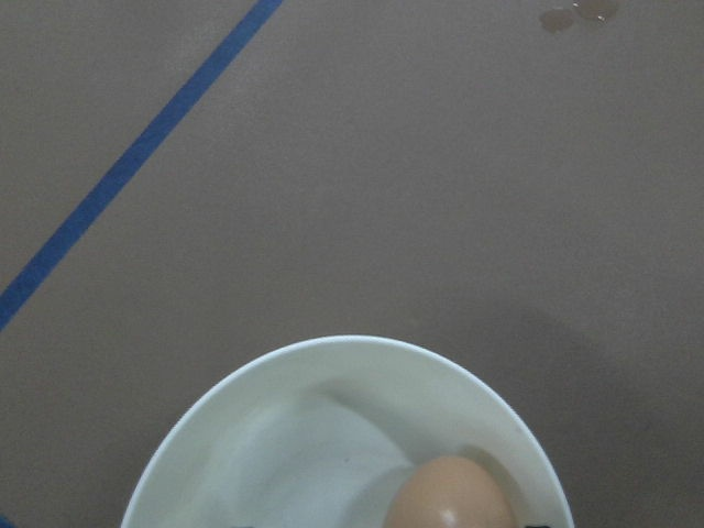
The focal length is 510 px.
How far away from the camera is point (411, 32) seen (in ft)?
0.777

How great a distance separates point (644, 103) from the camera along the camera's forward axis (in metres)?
0.229

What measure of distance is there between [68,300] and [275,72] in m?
0.129

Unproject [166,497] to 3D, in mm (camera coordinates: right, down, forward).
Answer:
(-56, 69, 154)

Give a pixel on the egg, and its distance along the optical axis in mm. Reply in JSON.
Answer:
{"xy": [451, 494], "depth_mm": 154}

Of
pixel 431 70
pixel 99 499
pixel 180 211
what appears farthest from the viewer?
pixel 431 70

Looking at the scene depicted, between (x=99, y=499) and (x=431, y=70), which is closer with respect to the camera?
(x=99, y=499)

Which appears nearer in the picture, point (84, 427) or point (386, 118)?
point (84, 427)

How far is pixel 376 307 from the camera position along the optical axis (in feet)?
0.655

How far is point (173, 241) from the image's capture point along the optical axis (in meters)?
0.205

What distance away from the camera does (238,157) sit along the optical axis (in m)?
0.216

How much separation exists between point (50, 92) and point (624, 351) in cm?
26.2

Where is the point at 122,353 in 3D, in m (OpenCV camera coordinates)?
(-0.086, 0.033, 0.192)

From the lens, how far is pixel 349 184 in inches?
8.43

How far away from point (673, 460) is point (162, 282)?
7.99 inches

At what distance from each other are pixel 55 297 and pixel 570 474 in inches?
8.02

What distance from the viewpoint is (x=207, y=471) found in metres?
0.165

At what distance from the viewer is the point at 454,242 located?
20.8 centimetres
